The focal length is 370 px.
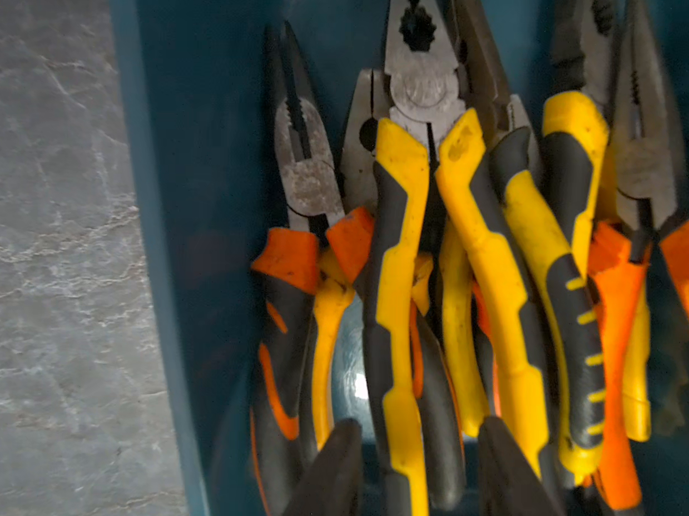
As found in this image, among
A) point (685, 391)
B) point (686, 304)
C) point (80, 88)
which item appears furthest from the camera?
point (80, 88)

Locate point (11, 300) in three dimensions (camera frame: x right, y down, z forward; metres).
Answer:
(-0.137, 0.016, 0.189)

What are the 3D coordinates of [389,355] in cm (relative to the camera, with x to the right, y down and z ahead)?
(1.3, 2.5, 10.4)

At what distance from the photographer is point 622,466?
4.45 inches

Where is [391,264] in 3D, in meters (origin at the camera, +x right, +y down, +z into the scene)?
(0.014, 0.002, 0.105)

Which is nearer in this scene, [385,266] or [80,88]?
[385,266]

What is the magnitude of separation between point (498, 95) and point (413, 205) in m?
0.046

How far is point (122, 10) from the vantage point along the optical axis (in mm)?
83

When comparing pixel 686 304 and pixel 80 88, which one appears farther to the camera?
pixel 80 88

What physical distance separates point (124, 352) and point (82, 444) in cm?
4.9

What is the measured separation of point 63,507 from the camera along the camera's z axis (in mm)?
212

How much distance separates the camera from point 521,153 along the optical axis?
10.8 centimetres

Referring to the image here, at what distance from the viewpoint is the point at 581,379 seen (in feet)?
0.315

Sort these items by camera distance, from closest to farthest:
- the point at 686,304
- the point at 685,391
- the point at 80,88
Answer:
the point at 686,304, the point at 685,391, the point at 80,88

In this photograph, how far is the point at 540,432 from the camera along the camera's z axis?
0.321ft

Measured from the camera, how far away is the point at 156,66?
0.088 m

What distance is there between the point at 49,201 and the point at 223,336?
0.359 feet

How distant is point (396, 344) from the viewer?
0.341 feet

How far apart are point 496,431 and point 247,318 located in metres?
0.083

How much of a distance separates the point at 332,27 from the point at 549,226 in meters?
0.099

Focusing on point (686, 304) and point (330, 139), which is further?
point (330, 139)

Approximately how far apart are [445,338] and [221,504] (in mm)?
80

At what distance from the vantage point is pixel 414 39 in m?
0.111
